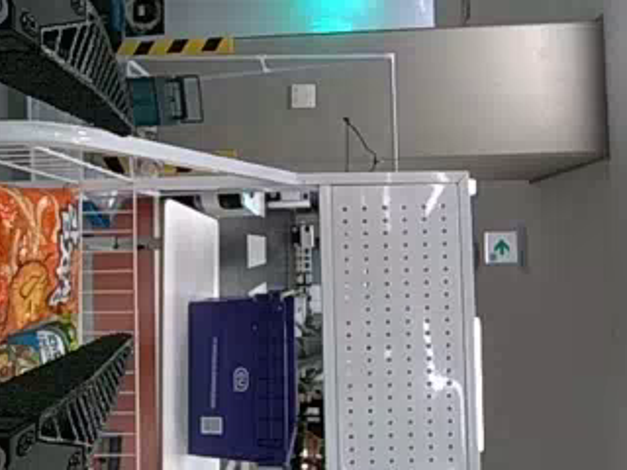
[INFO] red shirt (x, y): not in frame
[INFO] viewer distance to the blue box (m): 1.37
